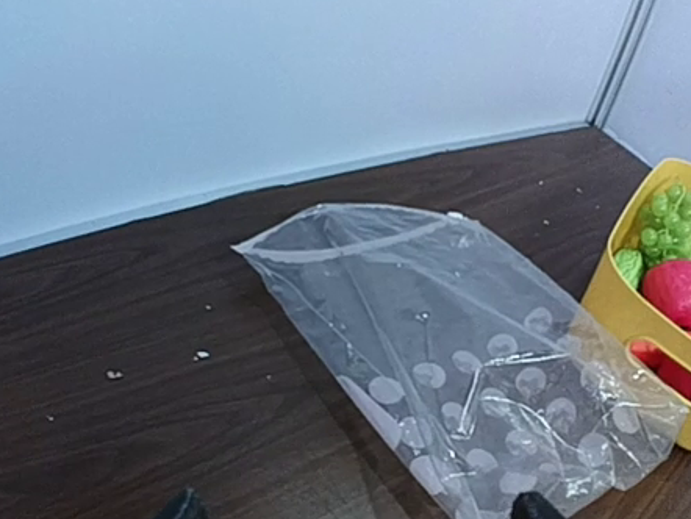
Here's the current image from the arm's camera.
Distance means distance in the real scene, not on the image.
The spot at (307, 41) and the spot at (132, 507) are 0.435 m apart.
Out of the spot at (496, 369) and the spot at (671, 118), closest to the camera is the spot at (496, 369).
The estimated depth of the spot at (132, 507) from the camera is 0.292 m.
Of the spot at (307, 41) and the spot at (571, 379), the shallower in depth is the spot at (571, 379).
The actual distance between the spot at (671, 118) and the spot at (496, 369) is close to 0.638 m.
